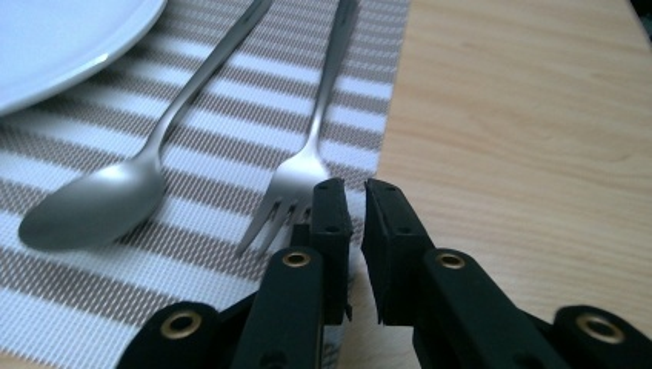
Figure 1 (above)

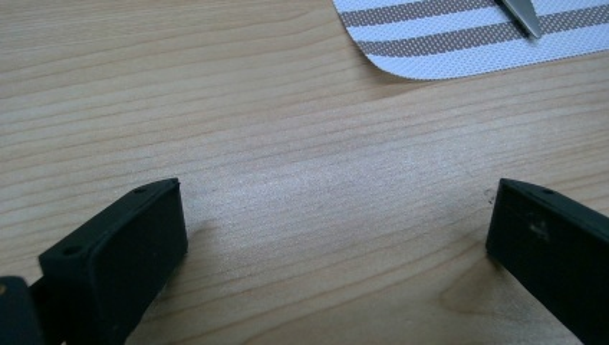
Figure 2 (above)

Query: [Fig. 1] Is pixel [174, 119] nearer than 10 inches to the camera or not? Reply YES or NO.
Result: YES
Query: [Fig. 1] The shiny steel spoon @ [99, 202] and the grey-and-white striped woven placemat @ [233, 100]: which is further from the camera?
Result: That would be the grey-and-white striped woven placemat.
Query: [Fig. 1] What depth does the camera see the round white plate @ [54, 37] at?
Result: That's 6.5 inches.
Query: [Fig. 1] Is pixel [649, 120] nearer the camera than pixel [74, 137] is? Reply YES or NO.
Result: NO
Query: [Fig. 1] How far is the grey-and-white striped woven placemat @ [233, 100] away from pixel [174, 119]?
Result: I'd say 1.1 inches.
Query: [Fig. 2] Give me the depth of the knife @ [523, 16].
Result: About 5.3 inches from the camera.
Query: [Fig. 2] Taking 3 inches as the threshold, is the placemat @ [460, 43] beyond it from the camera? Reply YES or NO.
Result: YES
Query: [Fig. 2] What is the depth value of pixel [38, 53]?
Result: Somewhere near 5.2 inches.
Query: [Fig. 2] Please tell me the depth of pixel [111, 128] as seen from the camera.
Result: Roughly 4.6 inches from the viewpoint.
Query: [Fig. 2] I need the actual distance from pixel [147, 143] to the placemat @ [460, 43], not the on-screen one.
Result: It's about 5.3 inches.
